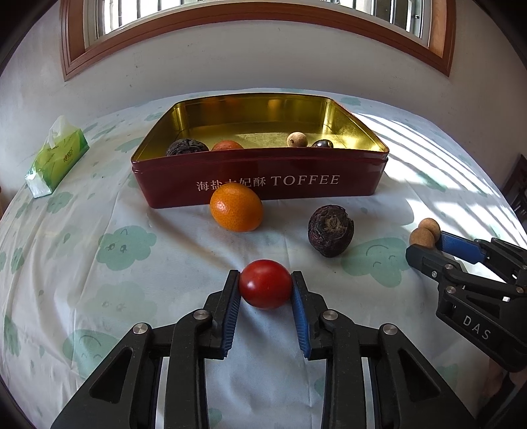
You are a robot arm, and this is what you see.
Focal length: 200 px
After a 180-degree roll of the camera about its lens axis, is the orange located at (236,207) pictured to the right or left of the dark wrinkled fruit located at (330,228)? right
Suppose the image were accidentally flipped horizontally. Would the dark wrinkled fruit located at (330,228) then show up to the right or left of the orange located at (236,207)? left
